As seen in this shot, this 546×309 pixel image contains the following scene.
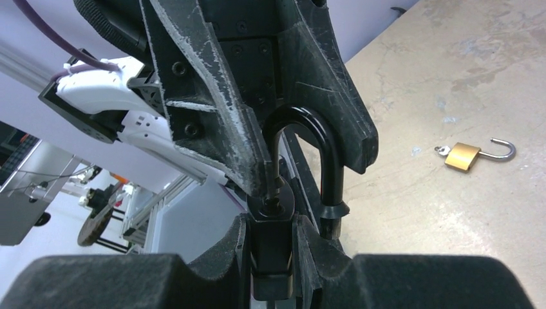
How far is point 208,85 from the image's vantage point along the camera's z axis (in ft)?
0.323

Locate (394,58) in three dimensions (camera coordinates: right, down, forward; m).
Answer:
(0.247, -0.212, 0.590)

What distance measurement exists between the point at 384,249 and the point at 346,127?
0.359 m

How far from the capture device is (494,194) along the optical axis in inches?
13.64

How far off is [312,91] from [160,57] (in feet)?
0.231

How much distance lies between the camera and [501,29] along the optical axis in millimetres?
456

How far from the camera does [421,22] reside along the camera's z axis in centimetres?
58.8

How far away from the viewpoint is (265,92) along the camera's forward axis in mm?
156

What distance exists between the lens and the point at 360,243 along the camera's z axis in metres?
0.433

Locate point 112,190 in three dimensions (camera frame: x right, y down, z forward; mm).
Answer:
(-933, 184, 1564)

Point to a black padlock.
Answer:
(272,252)

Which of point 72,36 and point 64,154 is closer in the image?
point 72,36

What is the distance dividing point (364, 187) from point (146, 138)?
14.70 inches

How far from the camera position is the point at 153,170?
1.059m

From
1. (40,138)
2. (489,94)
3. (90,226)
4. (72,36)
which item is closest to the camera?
(489,94)

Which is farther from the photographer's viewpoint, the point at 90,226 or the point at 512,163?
the point at 90,226

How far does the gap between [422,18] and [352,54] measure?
17.8 centimetres

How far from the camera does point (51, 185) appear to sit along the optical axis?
3.347 feet
